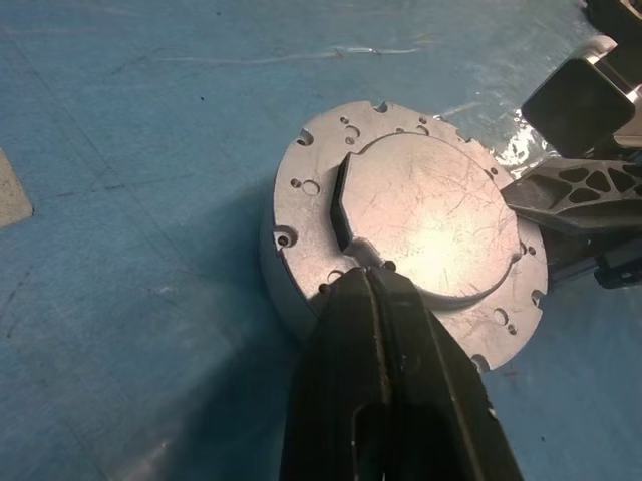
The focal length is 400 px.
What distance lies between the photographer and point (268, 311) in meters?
0.125

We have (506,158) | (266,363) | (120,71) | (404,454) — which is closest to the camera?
(404,454)

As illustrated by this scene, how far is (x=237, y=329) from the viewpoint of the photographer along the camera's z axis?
0.385ft

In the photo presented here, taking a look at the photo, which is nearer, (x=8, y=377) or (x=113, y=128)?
(x=8, y=377)

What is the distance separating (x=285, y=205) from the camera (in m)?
0.109

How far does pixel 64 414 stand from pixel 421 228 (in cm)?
10.1

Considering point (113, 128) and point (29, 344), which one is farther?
point (113, 128)

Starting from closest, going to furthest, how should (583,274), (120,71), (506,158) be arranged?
1. (120,71)
2. (583,274)
3. (506,158)

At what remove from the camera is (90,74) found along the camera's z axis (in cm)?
13.8

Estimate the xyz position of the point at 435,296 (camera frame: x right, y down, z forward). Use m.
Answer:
(0.031, 0.014, 0.106)

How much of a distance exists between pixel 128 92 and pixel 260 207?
6.4cm

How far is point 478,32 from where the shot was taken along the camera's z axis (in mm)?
366

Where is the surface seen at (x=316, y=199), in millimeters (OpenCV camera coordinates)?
(-1, -13, 114)

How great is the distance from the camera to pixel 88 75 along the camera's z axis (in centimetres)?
13.8

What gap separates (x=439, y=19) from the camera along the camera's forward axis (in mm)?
335

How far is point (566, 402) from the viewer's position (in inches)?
7.10

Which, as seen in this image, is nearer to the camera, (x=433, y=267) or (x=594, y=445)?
(x=433, y=267)

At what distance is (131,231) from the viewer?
11.6 cm

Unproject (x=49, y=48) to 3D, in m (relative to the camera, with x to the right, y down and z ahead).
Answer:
(-0.095, -0.069, 0.136)

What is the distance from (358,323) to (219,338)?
57 mm

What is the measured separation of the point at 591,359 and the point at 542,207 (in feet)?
0.384

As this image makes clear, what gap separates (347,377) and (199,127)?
0.121 metres

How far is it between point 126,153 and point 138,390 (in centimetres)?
7.6
